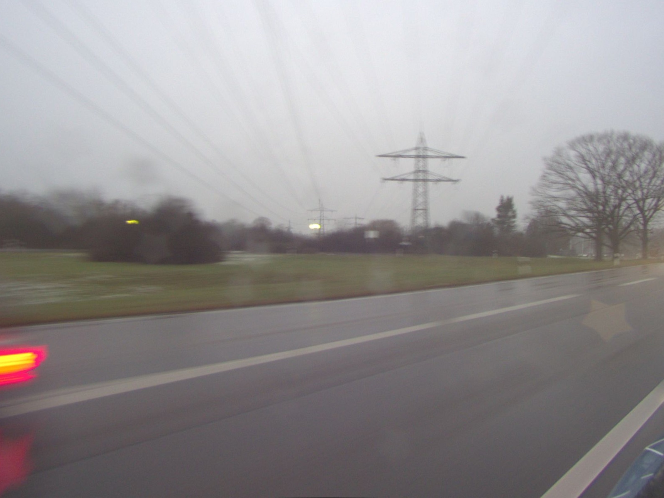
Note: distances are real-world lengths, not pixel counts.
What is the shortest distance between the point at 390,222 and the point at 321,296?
5911cm

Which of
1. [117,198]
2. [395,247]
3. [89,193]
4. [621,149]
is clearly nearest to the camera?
[117,198]

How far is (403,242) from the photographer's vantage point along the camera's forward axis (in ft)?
218

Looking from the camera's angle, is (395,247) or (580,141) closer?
(580,141)

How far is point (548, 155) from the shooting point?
173ft

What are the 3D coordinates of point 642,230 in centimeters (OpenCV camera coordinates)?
(3954, -234, 5288)

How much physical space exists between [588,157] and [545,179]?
518 cm

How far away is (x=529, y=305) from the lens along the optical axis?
10.7 m

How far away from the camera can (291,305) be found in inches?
428

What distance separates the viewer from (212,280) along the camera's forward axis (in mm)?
31202

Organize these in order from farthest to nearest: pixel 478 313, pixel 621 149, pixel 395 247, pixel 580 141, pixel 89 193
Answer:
pixel 395 247, pixel 89 193, pixel 580 141, pixel 621 149, pixel 478 313

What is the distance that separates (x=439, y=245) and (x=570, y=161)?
29228 millimetres

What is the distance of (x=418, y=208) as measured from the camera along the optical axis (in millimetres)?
73090

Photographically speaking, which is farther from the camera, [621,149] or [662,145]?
[662,145]

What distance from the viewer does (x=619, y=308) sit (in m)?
10.0

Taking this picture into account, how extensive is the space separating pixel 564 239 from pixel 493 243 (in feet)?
84.3

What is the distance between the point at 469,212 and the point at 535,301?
810 cm

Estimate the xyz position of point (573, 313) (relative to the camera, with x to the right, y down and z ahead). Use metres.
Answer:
(5.40, 1.39, 9.27)

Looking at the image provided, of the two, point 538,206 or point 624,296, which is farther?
point 538,206

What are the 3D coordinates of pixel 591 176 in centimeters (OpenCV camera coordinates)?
(3547, -950, 5666)

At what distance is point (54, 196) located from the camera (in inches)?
2186

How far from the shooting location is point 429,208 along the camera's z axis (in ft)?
233

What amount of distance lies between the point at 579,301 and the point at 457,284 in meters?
6.03
